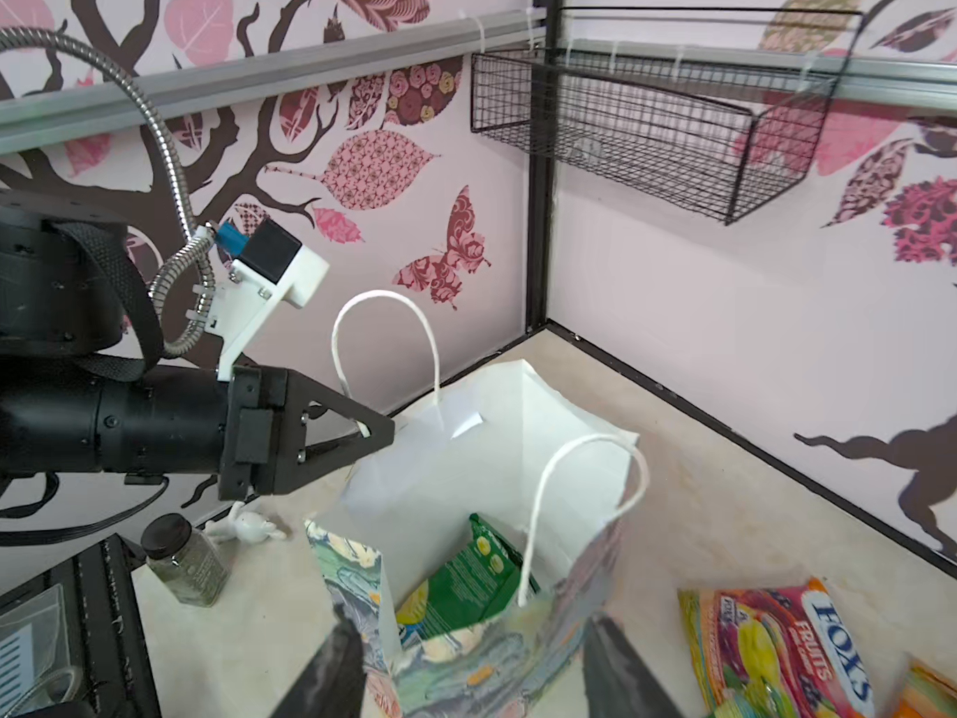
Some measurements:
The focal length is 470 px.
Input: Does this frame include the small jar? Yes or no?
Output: Yes
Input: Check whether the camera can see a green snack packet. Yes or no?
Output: Yes
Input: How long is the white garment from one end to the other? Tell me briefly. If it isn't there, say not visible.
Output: not visible
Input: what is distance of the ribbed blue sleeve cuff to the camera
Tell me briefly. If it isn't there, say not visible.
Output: not visible
